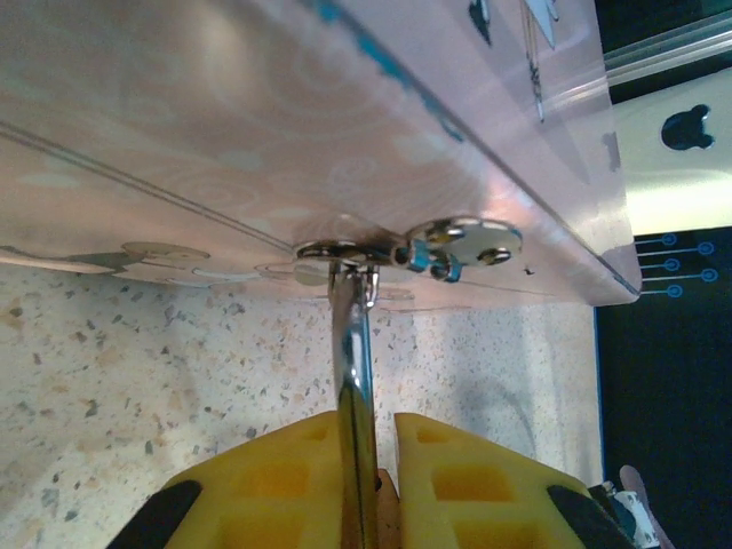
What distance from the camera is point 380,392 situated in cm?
18.3

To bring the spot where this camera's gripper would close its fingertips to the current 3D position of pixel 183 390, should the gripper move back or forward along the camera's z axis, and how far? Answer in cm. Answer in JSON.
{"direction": "forward", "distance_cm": 2.1}

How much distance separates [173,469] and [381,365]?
0.094 metres

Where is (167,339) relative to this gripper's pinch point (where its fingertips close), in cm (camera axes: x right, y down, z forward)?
(-5.2, -1.8, 1.9)

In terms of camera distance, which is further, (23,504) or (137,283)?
(137,283)

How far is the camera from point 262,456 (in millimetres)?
71

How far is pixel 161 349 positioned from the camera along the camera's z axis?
111mm

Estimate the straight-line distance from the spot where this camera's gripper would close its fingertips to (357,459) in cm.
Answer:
3.0

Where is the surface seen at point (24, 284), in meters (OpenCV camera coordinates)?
(-0.069, 0.002, 0.089)

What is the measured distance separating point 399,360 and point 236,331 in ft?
0.291

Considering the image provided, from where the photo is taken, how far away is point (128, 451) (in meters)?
0.102

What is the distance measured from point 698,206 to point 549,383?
0.231 metres

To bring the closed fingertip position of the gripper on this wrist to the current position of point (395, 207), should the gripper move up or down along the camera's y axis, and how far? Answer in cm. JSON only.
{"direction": "up", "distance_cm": 4.2}

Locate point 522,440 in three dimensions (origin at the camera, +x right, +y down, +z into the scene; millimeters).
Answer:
(111, 118, 314)

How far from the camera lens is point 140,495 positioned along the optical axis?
103 mm

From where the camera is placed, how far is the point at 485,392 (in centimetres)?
27.0

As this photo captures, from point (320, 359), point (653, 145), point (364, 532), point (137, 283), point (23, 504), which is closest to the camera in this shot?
point (364, 532)

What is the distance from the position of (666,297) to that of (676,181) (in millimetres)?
247

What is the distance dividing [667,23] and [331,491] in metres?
0.816

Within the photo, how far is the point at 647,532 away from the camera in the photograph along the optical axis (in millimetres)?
170

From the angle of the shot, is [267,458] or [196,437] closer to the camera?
[267,458]

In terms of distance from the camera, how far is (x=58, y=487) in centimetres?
9.0

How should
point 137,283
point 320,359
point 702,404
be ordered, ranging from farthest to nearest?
point 702,404 → point 320,359 → point 137,283

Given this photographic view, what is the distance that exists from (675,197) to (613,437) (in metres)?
0.342

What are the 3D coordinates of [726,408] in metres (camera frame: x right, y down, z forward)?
(0.435, 0.163, 0.531)

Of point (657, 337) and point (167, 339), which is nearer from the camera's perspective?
point (167, 339)

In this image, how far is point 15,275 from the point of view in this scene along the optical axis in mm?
88
